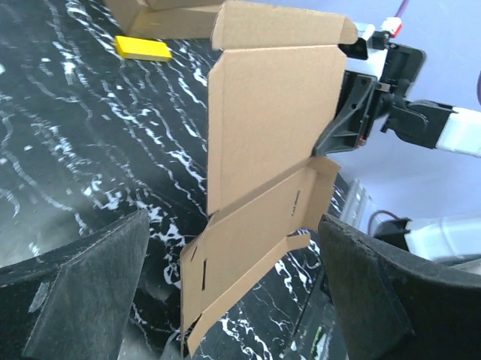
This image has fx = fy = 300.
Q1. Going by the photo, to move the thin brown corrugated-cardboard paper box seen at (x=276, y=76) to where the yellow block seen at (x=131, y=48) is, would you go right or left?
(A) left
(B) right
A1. A

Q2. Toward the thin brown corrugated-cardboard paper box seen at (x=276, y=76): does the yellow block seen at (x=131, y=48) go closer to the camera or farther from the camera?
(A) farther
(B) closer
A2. B

